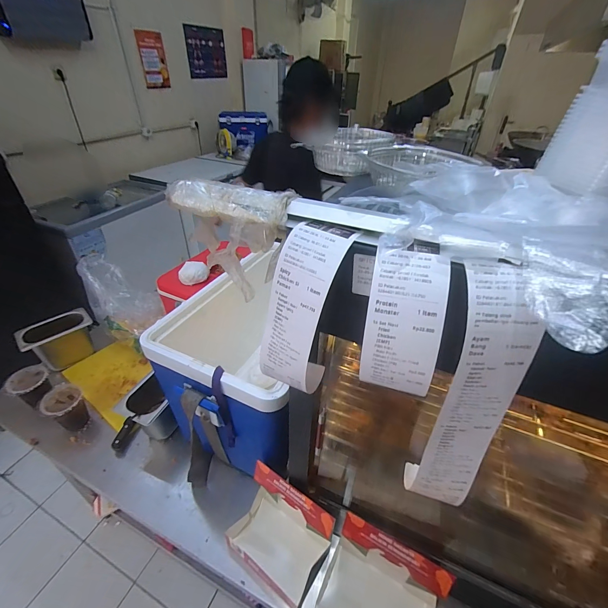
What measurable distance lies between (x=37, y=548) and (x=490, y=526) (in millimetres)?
1561

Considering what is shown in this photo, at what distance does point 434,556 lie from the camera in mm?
519

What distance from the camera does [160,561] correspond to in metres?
1.163

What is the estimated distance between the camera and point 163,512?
657 mm

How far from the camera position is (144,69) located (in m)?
2.140

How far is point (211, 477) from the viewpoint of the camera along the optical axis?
0.714 metres

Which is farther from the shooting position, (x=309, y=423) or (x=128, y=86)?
(x=128, y=86)

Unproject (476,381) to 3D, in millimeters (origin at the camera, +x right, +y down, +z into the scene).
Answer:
(137, 61, 246)

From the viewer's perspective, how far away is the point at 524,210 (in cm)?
27.6

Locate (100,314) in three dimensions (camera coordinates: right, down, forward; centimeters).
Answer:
(-65.0, 3.2, 98.9)

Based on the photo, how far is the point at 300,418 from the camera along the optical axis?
448 millimetres

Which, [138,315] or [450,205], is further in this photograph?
[138,315]

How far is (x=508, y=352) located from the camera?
0.231 metres

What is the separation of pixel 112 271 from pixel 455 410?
1.167 m

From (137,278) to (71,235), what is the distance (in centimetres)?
62.9

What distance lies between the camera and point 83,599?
3.520 feet

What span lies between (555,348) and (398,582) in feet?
1.633

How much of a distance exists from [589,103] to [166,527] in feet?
2.983

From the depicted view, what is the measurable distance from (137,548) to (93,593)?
162mm

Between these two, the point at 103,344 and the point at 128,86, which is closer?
the point at 103,344

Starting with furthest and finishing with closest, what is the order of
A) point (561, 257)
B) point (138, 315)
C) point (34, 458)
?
point (34, 458) → point (138, 315) → point (561, 257)

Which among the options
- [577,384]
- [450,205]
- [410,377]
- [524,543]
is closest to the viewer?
[410,377]

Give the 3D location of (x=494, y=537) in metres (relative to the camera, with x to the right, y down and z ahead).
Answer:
(0.304, 0.374, 0.495)
